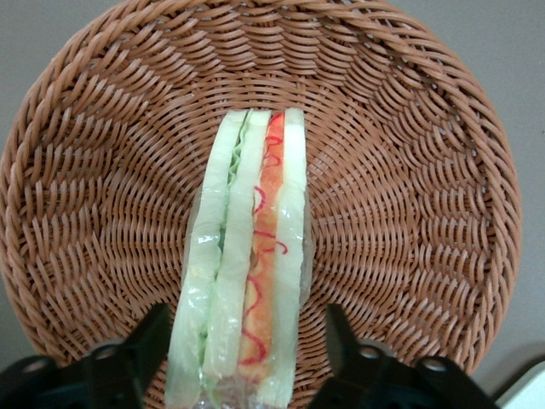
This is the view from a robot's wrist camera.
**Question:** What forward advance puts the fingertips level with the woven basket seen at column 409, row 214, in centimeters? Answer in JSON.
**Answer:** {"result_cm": 6.4}

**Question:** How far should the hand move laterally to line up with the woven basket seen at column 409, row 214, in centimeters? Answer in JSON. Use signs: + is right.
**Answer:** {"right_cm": 10.2}

